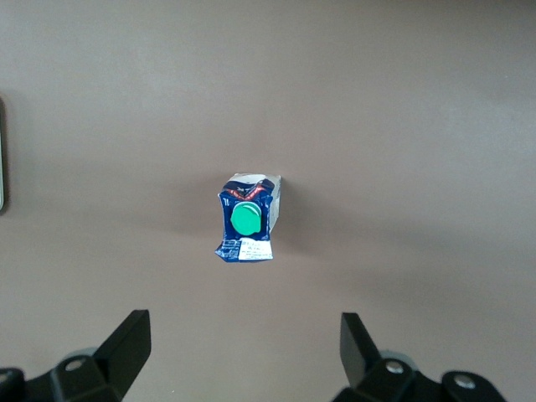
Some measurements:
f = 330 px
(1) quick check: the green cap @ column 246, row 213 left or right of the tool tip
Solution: left
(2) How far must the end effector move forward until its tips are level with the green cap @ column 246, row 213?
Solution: roughly 174 mm
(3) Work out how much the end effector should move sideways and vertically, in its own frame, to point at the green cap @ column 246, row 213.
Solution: left: 12 mm, then up: 29 mm
